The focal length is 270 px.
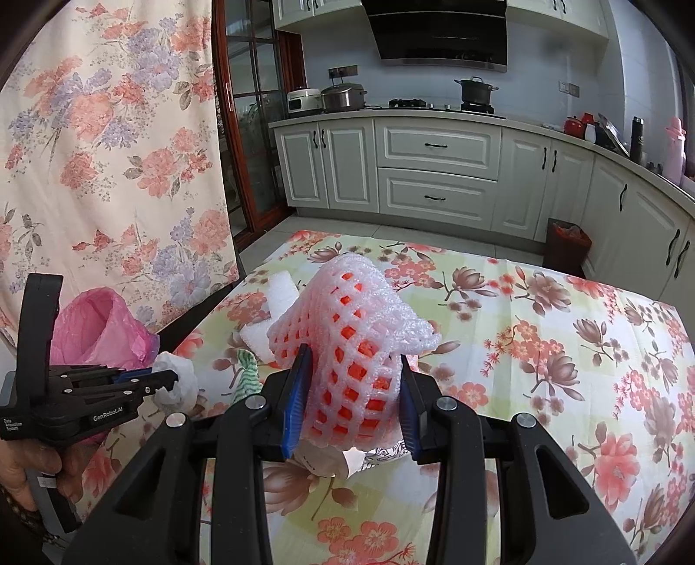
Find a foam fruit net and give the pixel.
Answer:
(352, 330)

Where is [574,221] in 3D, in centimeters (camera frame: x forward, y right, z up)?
(112.6, 133.2, 38.9)

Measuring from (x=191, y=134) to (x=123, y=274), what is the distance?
1.186 feet

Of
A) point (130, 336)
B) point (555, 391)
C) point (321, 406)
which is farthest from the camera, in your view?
point (130, 336)

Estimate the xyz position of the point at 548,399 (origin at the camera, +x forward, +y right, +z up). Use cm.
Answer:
(18.9, 19.3, -10.8)

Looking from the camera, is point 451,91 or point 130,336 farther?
point 451,91

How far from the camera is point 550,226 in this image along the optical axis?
1.147 m

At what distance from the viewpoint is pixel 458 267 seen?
1.186 feet

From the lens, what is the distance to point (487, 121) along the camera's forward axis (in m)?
1.069

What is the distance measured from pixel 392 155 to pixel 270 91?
1.245 meters

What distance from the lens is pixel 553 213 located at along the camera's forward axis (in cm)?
118.1

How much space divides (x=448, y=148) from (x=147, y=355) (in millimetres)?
1558

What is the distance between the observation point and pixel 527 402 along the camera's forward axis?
0.193 m

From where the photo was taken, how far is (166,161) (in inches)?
17.74

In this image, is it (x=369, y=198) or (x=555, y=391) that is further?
(x=369, y=198)

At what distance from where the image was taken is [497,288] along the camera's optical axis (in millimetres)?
317

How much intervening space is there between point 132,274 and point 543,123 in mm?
2273

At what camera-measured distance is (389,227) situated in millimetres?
1765
